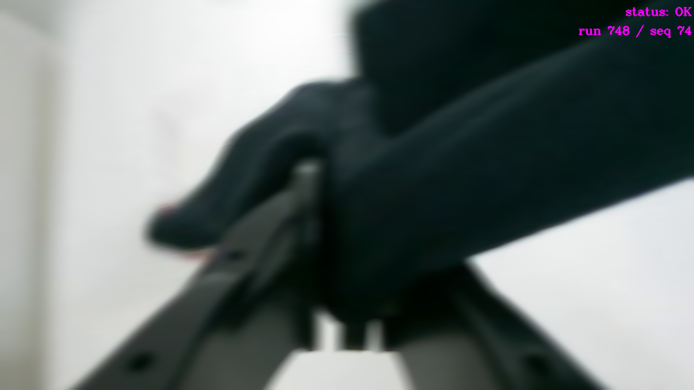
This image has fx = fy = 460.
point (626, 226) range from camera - 0.260 meters.
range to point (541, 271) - 0.272 meters.
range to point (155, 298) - 0.393 meters.
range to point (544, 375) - 0.061 meters.
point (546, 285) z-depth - 0.268 meters.
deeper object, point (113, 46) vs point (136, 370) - Point (113, 46).
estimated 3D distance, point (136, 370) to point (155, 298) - 0.365 meters.
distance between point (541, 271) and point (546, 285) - 0.008 meters.
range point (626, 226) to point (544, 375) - 0.239 meters.
